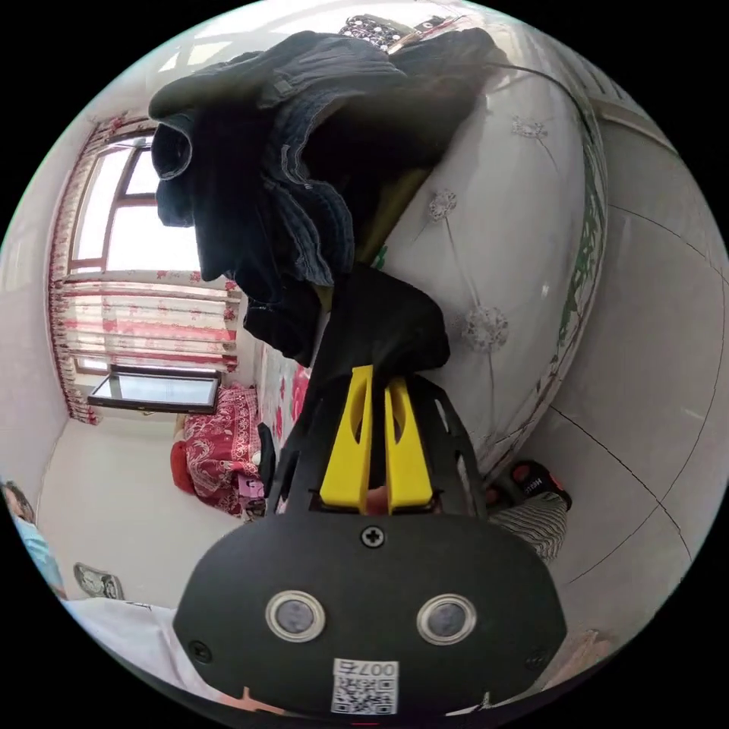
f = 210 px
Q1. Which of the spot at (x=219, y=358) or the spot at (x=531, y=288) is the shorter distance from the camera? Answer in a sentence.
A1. The spot at (x=531, y=288) is closer.

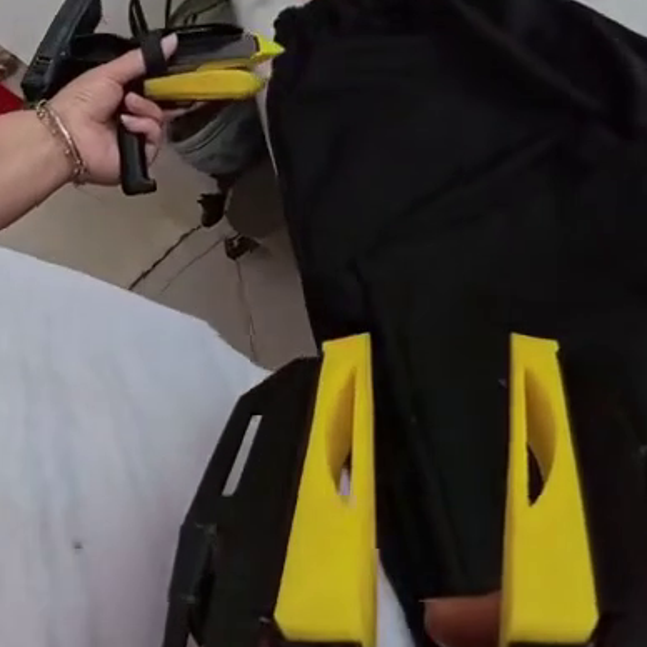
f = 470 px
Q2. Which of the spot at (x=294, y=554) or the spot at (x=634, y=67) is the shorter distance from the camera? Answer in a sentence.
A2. The spot at (x=294, y=554) is closer.

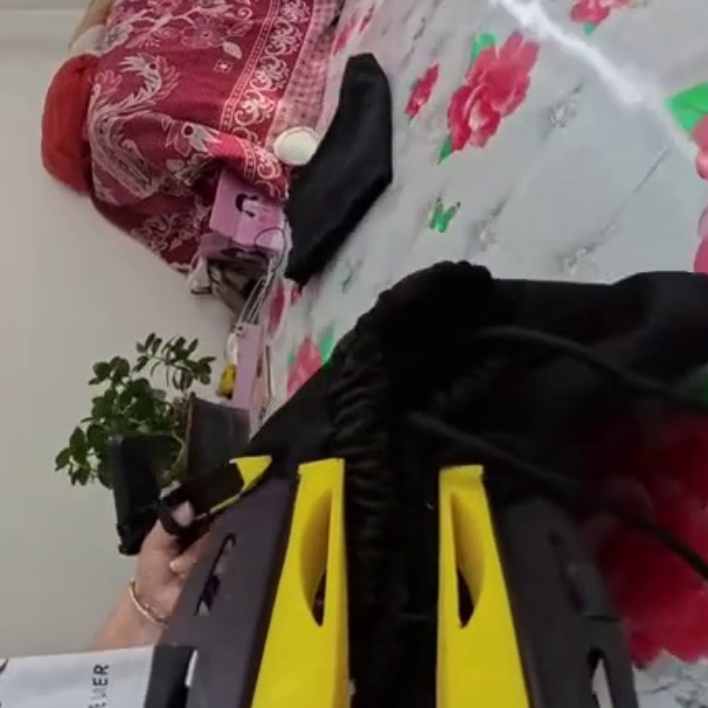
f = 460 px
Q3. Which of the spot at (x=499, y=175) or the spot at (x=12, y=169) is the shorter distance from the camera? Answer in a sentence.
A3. The spot at (x=499, y=175) is closer.

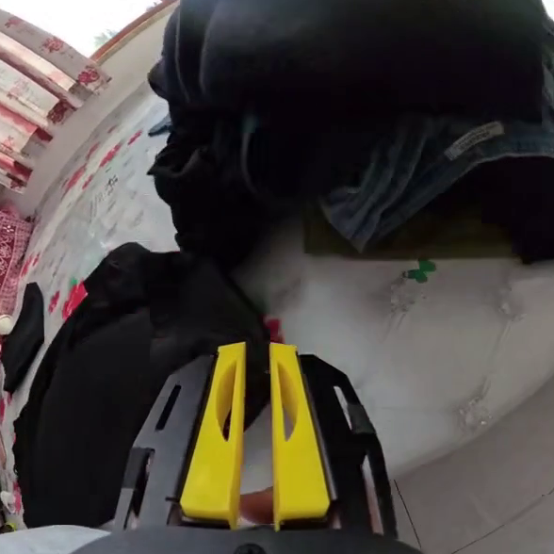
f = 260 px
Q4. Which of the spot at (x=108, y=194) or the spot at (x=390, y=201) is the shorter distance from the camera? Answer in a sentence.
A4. The spot at (x=390, y=201) is closer.

